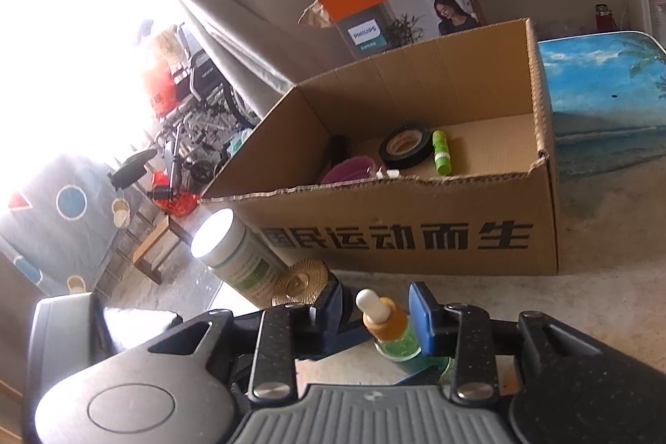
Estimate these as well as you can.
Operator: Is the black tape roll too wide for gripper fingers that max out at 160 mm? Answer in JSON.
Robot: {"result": false}
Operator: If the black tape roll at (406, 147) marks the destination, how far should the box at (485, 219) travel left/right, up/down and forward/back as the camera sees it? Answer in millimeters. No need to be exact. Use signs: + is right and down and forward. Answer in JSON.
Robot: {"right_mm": -27, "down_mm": -84, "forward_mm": 225}
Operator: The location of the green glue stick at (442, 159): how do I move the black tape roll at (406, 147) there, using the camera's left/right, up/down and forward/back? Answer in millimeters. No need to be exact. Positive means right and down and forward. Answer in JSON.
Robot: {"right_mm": 32, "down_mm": 25, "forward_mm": -70}
